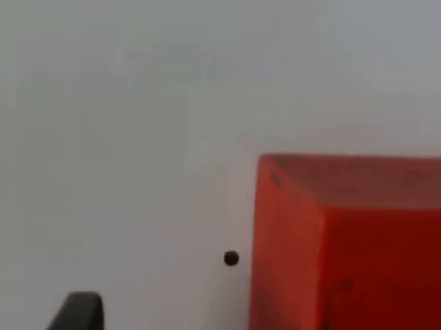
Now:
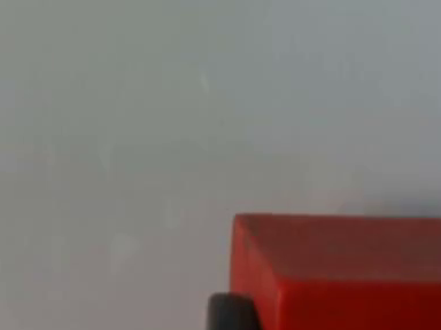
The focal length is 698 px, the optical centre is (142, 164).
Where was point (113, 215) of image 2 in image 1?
[189, 69]
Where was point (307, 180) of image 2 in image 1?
[428, 43]
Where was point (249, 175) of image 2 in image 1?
[359, 32]
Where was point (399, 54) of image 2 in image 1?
out of view
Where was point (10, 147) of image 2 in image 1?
out of view
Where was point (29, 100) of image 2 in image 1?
out of view
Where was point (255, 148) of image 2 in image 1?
out of view
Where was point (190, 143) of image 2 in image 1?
out of view
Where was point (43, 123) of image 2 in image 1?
out of view
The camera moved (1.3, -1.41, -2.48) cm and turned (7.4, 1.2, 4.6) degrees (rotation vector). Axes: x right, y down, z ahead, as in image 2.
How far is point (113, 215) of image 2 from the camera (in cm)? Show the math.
In image 1: (189, 69)
Lens distortion: small
Corrected for the turn = (189, 69) rotated by (-7.4, -1.2, -4.6) degrees = (170, 157)
Disparity in y = 157 - 215 = -58 px
Pixels from centre = 157 - 164 = -7 px
Depth = (focal length × move down - pixels from centre × move ahead) / disparity = (698 × (-1.41) - (-7) × (-2.48)) / (-58) = (-984.18 - 17.36) / (-58) = -1001.54 / (-58) = 17.3 cm
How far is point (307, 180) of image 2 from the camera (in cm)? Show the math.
In image 1: (428, 43)
Lens distortion: small
Corrected for the turn = (428, 43) rotated by (-7.4, -1.2, -4.6) degrees = (400, 114)
Disparity in x = 400 - 307 = 93 px
Pixels from centre = 400 - 142 = 258 px
Depth = (focal length × move right - pixels from centre × move ahead) / disparity = (698 × 1.3 - 258 × (-2.48)) / 93 = (907.4 - (-639.84)) / 93 = 1547.24 / 93 = 16.6 cm
